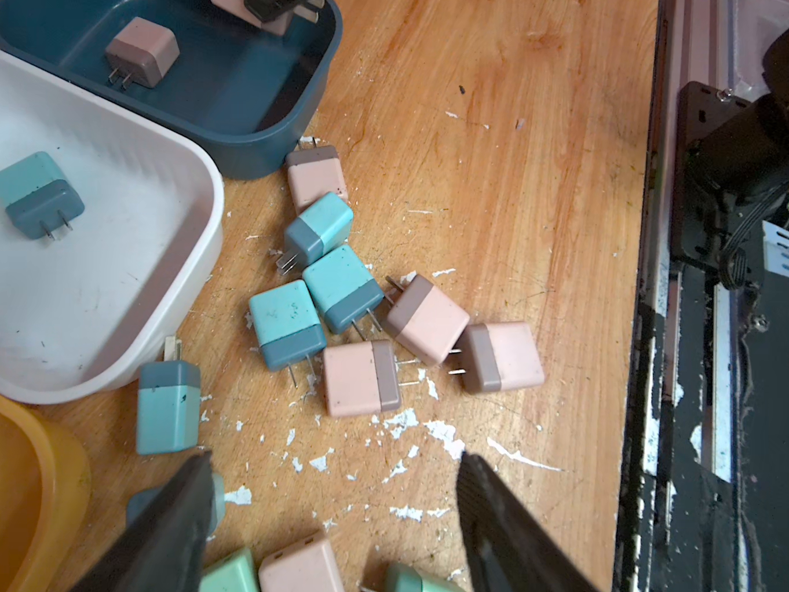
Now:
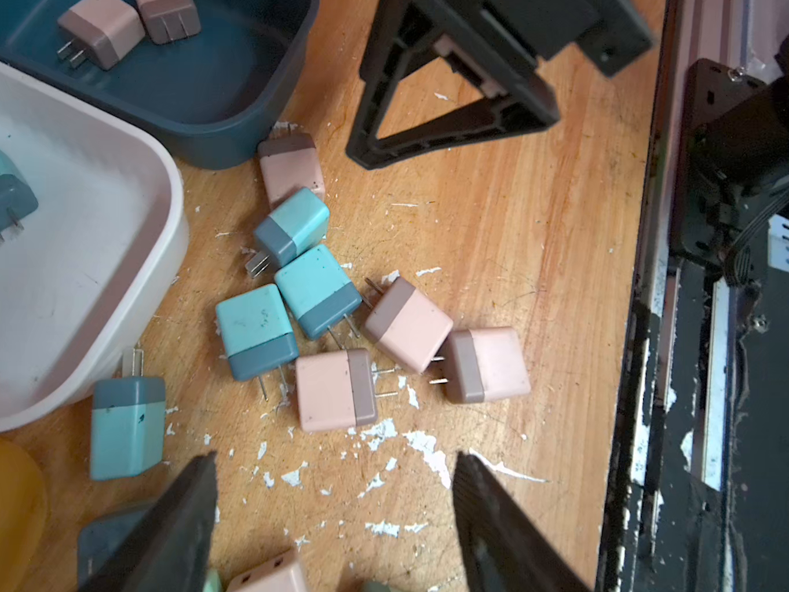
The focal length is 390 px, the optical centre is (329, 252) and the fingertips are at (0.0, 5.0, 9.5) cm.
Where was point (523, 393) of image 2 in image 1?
[538, 383]
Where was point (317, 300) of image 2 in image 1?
[342, 295]
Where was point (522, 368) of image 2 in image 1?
[536, 359]
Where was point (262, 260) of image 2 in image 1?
[290, 259]
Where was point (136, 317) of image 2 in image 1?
[178, 306]
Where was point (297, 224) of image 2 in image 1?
[324, 225]
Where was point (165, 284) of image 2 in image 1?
[201, 280]
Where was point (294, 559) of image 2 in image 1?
[324, 537]
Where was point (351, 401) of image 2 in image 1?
[376, 387]
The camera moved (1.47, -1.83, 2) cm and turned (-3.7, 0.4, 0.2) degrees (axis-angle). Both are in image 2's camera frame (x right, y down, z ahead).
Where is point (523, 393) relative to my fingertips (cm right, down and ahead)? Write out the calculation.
Match in image 1: (538, 383)
Lens distortion: small
With the camera's turn undone = (538, 383) rotated by (3.7, -0.4, -0.2) degrees = (531, 354)
Disparity in y = 354 − 393 = -39 px
Pixels from centre = 354 − 252 = 102 px
Depth = (focal length × move down − pixels from centre × move ahead) ÷ disparity = (390 × (-1.83) − 102 × 2) ÷ (-39) = (-713.7 − 204) ÷ (-39) = -917.7 ÷ (-39) = 23.5 cm
Right of the camera ≈ 11.7 cm
Down from the camera ≈ 8.0 cm
Offset = (right, down, depth) − fingertips = (11.7, 8.0, 23.5) − (0.0, 5.0, 9.5) = (11.7, 3.0, 14.0) cm
Between the fingers? no
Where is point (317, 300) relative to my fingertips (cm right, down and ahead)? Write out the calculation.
Match in image 1: (342, 295)
Lens distortion: small
With the camera's turn undone = (342, 295) rotated by (3.7, -0.4, -0.2) degrees = (339, 270)
Disparity in y = 270 − 300 = -30 px
Pixels from centre = 270 − 252 = 18 px
Depth = (focal length × move down − pixels from centre × move ahead) ÷ disparity = (390 × (-1.83) − 18 × 2) ÷ (-30) = (-713.7 − 36) ÷ (-30) = -749.7 ÷ (-30) = 25.0 cm
Right of the camera ≈ -0.8 cm
Down from the camera ≈ 2.9 cm
Offset = (right, down, depth) − fingertips = (-0.8, 2.9, 25.0) − (0.0, 5.0, 9.5) = (-0.8, -2.1, 15.5) cm
Between the fingers? no
